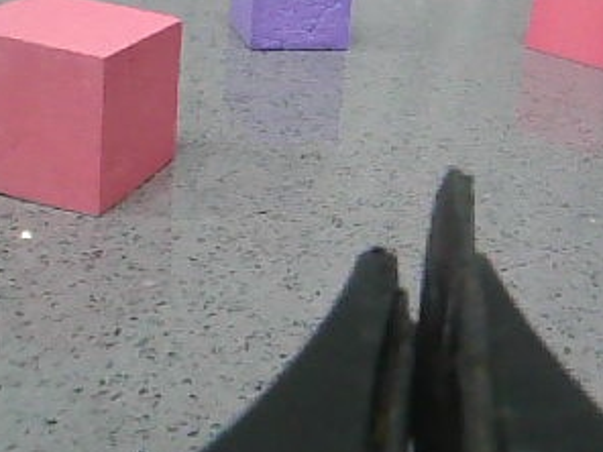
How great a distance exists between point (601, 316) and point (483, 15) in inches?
15.78

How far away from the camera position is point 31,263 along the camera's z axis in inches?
13.51

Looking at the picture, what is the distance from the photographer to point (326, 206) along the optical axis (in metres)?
0.393

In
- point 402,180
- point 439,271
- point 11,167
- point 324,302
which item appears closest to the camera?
point 439,271

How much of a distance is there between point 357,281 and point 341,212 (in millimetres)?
276

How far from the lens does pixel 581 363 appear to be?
307 millimetres

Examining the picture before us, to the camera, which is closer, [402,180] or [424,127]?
[402,180]

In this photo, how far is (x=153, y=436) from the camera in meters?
0.270

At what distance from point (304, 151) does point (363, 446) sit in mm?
367

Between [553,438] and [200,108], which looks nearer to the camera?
[553,438]

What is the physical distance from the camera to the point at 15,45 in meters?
0.357

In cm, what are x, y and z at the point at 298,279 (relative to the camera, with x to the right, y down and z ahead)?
(-0.1, 1.8, 34.3)

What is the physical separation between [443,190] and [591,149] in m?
0.357

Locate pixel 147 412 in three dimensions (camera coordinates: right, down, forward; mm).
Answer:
(-39, 48, 278)

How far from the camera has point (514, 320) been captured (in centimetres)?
10.0

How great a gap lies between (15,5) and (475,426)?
34.6cm

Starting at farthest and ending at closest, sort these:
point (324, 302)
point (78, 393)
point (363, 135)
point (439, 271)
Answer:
point (363, 135)
point (324, 302)
point (78, 393)
point (439, 271)

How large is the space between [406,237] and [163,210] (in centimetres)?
9.0

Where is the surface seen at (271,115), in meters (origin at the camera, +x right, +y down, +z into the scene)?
(-0.014, -0.053, 0.480)

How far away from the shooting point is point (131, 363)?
297mm

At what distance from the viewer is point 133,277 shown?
0.339 m

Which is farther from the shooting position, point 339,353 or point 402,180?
point 402,180

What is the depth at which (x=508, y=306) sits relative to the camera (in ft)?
0.340
